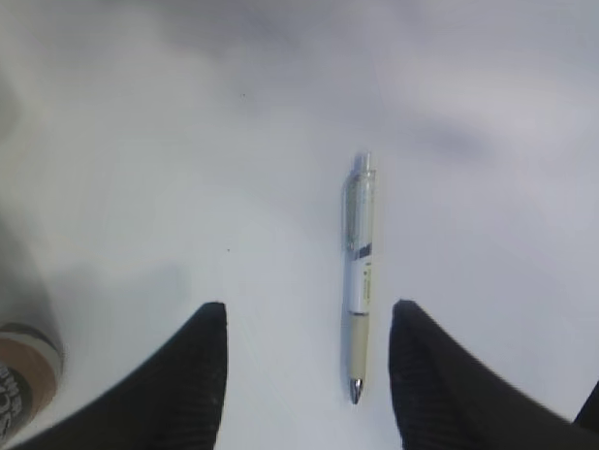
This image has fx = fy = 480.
Seen from the camera, the point at (x=72, y=402) lies at a depth of 29 cm.
Seen from the camera, the pen at (x=359, y=273) lies at a depth of 27 cm.
Measured from the camera, the point at (x=508, y=357) is 29 cm away.
The distance from the camera to the point at (x=260, y=439) is 29 cm.
The point at (x=353, y=147) appears at a camera distance of 28 cm.
A straight line from the pen at (x=359, y=273) to the point at (x=353, y=147) would be 7 cm long.
The point at (x=53, y=67) appears at a camera distance of 27 cm.
